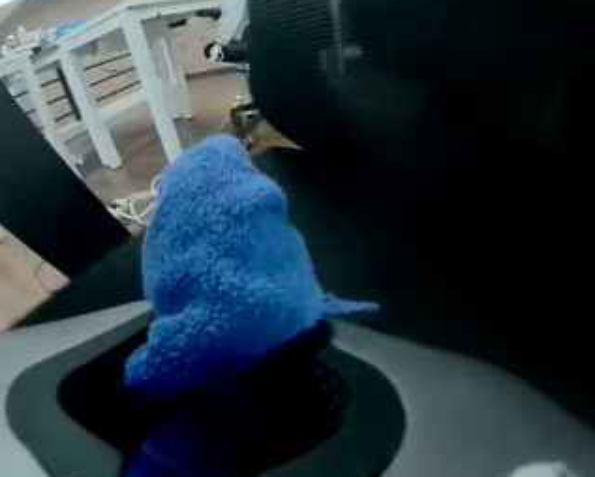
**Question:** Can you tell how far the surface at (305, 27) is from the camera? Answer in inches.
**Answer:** 6.6

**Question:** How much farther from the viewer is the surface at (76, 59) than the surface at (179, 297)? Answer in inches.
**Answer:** 31.0

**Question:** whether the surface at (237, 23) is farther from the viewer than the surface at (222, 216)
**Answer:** Yes.

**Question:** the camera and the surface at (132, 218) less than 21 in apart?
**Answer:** No.

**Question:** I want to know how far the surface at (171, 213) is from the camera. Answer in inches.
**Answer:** 3.6

